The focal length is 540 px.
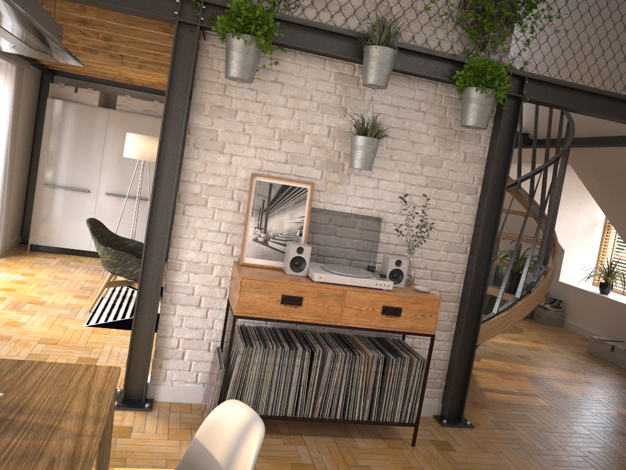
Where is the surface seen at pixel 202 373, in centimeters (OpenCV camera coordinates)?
(-72, 105, 353)

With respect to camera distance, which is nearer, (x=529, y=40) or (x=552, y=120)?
(x=529, y=40)

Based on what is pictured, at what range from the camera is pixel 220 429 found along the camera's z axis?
176 cm

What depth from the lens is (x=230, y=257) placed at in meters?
3.49

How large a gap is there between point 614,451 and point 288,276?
2707 mm

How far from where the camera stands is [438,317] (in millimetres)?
3368

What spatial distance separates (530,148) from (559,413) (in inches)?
136

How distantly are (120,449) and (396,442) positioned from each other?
1.67 meters

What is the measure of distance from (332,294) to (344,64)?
1488mm

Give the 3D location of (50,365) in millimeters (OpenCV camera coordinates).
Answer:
(-948, 554, 1955)

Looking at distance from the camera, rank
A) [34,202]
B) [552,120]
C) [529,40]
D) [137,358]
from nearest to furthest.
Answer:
[137,358] < [529,40] < [552,120] < [34,202]

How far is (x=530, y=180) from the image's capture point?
5.41m

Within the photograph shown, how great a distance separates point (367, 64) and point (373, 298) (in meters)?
1.43

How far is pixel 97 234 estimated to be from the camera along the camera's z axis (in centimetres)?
511

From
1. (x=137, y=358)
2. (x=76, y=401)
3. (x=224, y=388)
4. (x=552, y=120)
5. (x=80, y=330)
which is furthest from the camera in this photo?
(x=552, y=120)

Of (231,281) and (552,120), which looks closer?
(231,281)

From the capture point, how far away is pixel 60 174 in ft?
23.1

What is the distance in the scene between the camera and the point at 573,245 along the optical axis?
8.15 metres

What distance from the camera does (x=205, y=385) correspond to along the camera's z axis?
3.54 meters

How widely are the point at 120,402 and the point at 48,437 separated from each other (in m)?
1.97

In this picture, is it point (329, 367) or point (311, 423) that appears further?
point (311, 423)

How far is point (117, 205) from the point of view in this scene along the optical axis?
7.25 m

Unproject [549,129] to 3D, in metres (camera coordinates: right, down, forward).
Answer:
(2.31, -0.80, 5.28)
